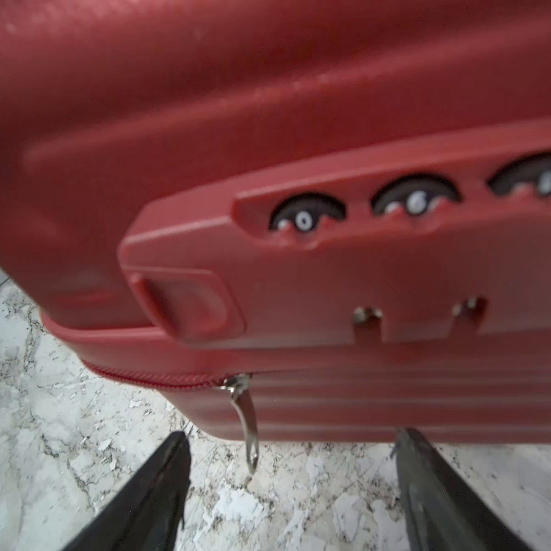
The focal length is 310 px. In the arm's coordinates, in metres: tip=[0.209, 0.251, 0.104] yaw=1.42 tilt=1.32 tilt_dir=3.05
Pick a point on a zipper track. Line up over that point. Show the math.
Zipper track: pixel (158, 381)
Going straight down, the gripper lands at: (326, 529)
Offset right in the picture ≈ -0.047 m
Offset up in the picture ≈ 0.023 m
Picture right, in the arm's axes = (cos(yaw), sin(yaw)) = (cos(1.42), sin(1.42)) = (0.150, 0.989)
Picture up, in the arm's axes = (-sin(yaw), cos(yaw)) = (-0.989, 0.150)
Move = offset right × picture right + offset up × picture up = -0.047 × (0.150, 0.989) + 0.023 × (-0.989, 0.150) = (-0.030, -0.043) m
Goal = tip + move = (0.209, 0.251) + (-0.030, -0.043) = (0.179, 0.208) m
Distance to move = √((-0.030)² + (-0.043)²) = 0.052 m
Lined up before moving (within 0.02 m)? 0.052 ≥ 0.02, so no
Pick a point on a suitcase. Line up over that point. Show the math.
Suitcase: pixel (388, 211)
Going straight down, the gripper lands at: (326, 529)
Offset right in the picture ≈ 0.035 m
Offset up in the picture ≈ 0.011 m
Picture right, in the arm's axes = (cos(yaw), sin(yaw)) = (cos(1.42), sin(1.42)) = (0.150, 0.989)
Picture up, in the arm's axes = (-sin(yaw), cos(yaw)) = (-0.989, 0.150)
Move = offset right × picture right + offset up × picture up = 0.035 × (0.150, 0.989) + 0.011 × (-0.989, 0.150) = (-0.006, 0.036) m
Goal = tip + move = (0.209, 0.251) + (-0.006, 0.036) = (0.203, 0.287) m
Distance to move = √((-0.006)² + 0.036²) = 0.036 m
Lined up before moving (within 0.02 m)? 0.036 ≥ 0.02, so no
